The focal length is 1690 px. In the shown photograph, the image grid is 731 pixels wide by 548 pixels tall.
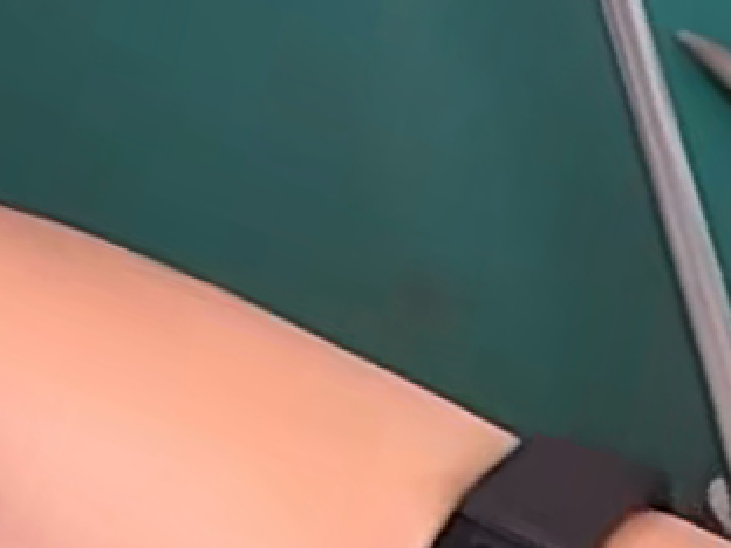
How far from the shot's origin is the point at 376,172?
50.4 centimetres

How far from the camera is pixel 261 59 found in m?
0.517

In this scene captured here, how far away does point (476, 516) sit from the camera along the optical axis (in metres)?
0.253

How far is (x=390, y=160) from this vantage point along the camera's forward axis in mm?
506

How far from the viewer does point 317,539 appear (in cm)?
26.0

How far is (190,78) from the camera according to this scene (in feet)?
1.679

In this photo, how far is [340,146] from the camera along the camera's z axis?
1.664ft

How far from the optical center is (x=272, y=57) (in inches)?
20.38

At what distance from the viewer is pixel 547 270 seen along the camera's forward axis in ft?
1.604
